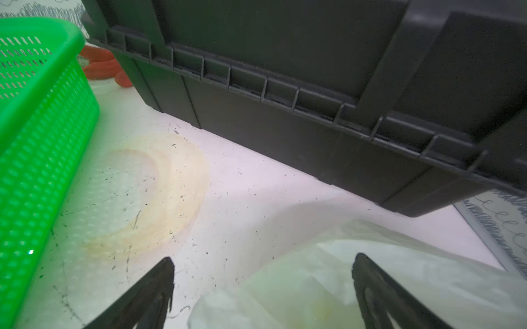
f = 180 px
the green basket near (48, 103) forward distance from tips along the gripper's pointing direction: 0.12 metres
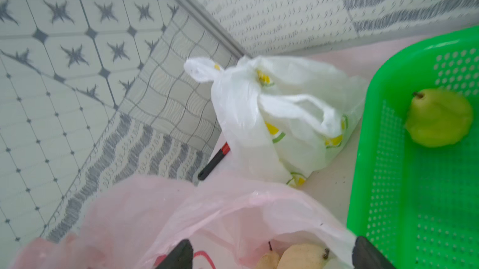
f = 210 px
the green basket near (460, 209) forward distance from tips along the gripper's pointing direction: 0.12 metres
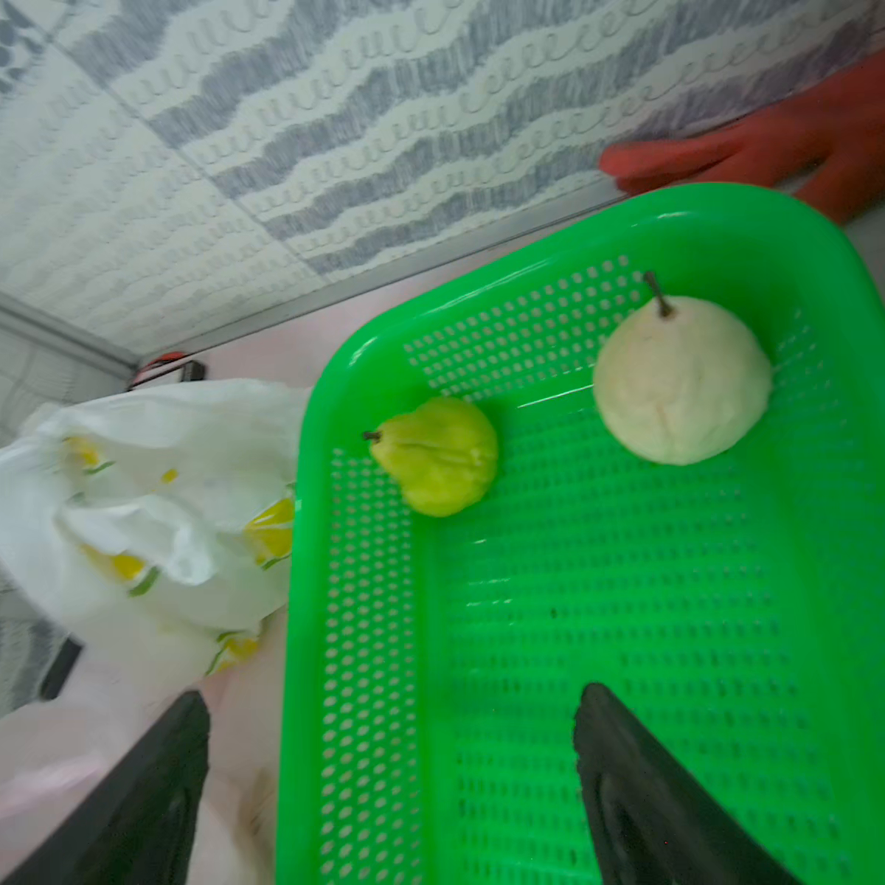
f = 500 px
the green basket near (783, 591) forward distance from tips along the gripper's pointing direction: 0.11 metres
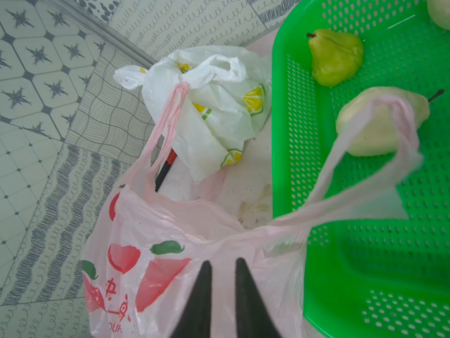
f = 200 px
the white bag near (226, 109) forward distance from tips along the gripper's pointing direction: 0.26 metres
